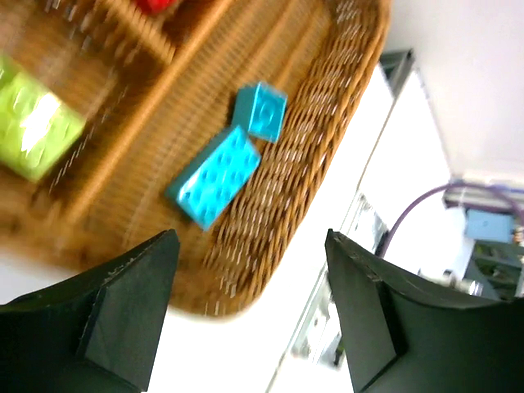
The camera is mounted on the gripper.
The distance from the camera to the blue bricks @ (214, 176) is 8.1 inches.
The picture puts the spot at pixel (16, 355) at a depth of 2.2 inches.
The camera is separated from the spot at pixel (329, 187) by 13.9 inches.
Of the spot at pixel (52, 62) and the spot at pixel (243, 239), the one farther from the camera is the spot at pixel (243, 239).
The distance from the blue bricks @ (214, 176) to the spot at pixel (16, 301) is 5.6 inches.
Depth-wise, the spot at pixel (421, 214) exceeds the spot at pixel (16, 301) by 18.7 inches.
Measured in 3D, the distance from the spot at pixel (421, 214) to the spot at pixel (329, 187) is 11.0 inches.
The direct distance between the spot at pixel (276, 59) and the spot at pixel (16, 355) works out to 9.9 inches.
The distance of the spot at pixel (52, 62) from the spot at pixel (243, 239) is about 5.9 inches.
